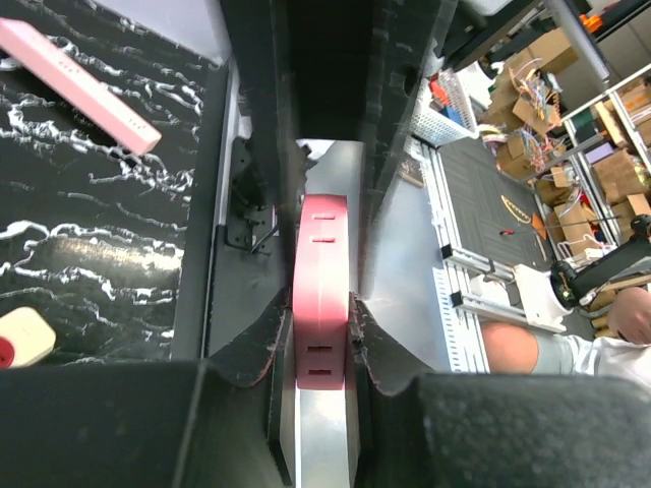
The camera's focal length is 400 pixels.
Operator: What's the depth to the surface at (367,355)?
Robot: 8.4 cm
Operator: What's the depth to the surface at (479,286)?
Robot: 89.3 cm
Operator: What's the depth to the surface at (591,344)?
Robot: 102.9 cm
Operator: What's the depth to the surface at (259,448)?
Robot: 6.2 cm
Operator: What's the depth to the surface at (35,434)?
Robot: 3.0 cm
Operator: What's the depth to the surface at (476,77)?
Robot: 129.1 cm
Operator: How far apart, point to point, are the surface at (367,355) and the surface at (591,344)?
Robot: 118.9 cm
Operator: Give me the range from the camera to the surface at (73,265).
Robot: 42.7 cm
